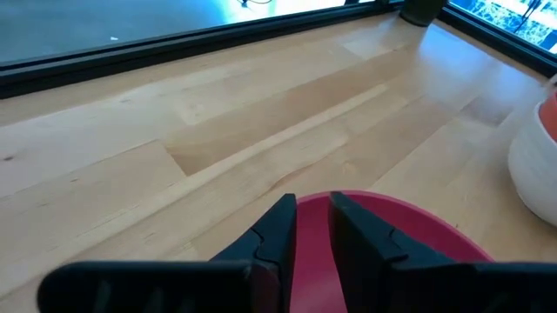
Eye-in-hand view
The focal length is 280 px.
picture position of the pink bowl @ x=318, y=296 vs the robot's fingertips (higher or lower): lower
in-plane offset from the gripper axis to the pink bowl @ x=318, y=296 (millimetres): right: 12, then down: 77
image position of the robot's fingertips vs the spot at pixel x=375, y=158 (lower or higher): lower
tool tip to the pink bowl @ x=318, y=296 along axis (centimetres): 3
